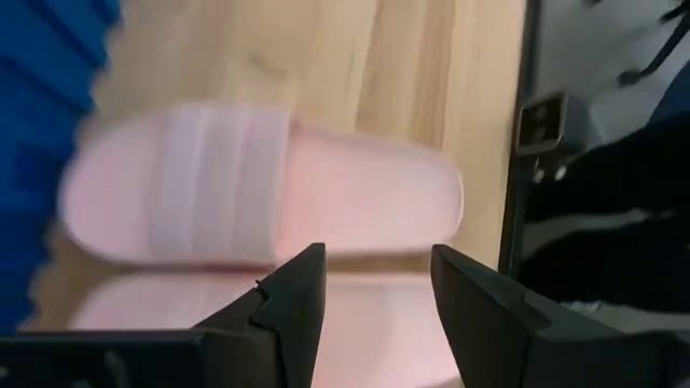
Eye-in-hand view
What forward distance along the approach axis separates the fingertips from the pink slide at <164, 206> (cm)? Tell me briefly.
Looks like 12.4 centimeters.
Which side would I find the pink slide at <164, 206> on relative to my fingers, left or right? Tell me briefly.
Confirmed: left.
